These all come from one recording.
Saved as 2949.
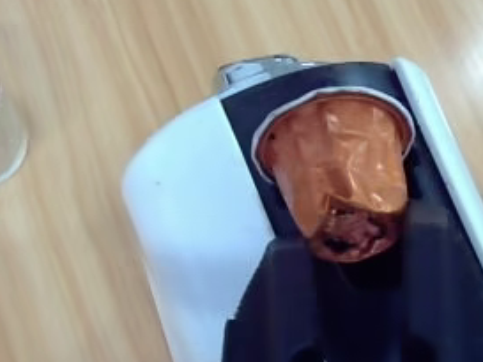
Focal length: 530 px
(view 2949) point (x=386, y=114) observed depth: 11.6 cm
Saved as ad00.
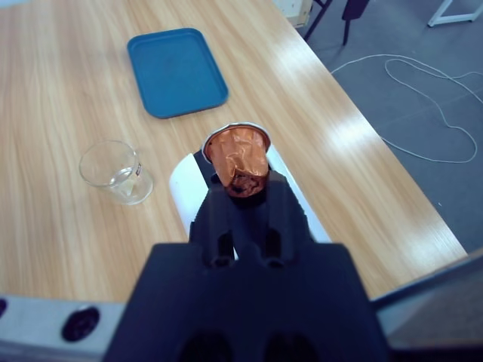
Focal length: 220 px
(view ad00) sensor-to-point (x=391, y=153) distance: 46.0 cm
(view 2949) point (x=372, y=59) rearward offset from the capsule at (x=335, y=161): 29.9 cm
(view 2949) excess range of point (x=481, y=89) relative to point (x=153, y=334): 9.5 cm
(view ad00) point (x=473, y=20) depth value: 219.2 cm
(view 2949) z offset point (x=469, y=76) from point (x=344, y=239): 31.1 cm
